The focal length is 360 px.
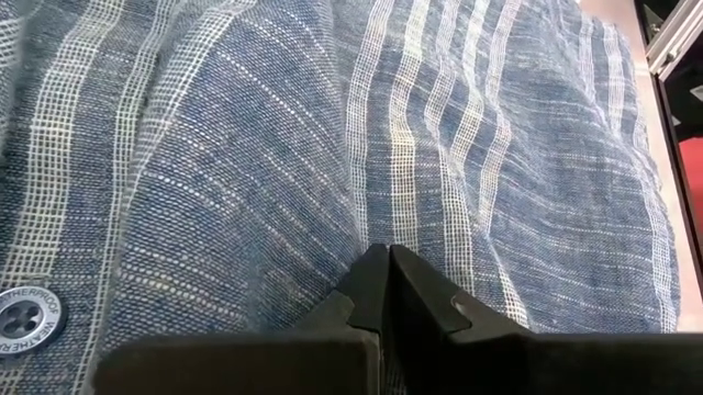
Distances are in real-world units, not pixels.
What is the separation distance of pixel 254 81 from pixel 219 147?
0.067 feet

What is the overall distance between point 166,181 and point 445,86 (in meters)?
0.11

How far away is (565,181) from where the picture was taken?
155 millimetres

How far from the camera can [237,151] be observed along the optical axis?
0.09 m

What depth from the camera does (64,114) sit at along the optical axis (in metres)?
0.09

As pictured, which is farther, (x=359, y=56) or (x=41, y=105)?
(x=359, y=56)

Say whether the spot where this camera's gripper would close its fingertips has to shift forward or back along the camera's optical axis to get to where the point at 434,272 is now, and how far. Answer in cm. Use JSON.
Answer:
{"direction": "back", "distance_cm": 2.5}

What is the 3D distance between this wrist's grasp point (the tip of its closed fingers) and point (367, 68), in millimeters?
69

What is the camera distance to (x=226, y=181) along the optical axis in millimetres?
82

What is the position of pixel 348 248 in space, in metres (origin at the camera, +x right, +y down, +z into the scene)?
(-0.002, 0.013, 0.100)

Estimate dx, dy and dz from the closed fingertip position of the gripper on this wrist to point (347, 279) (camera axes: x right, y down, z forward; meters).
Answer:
(-0.012, -0.002, -0.029)

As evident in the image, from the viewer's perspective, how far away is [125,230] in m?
0.07

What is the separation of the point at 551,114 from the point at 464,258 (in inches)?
4.04

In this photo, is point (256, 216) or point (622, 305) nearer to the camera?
point (256, 216)

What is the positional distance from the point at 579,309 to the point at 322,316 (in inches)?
4.54

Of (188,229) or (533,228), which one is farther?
(533,228)

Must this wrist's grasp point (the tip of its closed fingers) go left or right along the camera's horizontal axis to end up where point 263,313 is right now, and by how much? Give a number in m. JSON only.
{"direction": "left", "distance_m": 0.032}

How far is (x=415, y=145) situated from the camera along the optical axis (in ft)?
0.38

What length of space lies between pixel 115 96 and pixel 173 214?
4.3 cm

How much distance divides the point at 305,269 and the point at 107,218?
50mm

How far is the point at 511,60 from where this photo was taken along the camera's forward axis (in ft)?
0.56

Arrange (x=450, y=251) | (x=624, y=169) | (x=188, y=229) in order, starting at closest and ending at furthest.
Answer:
(x=188, y=229)
(x=450, y=251)
(x=624, y=169)

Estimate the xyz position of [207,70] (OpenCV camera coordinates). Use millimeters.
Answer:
(-35, -31, 83)

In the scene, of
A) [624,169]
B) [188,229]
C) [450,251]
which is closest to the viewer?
[188,229]

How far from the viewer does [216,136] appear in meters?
0.08

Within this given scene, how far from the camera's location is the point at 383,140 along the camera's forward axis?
118mm

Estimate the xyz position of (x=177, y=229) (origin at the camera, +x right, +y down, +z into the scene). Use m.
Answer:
(-0.037, 0.006, 0.075)
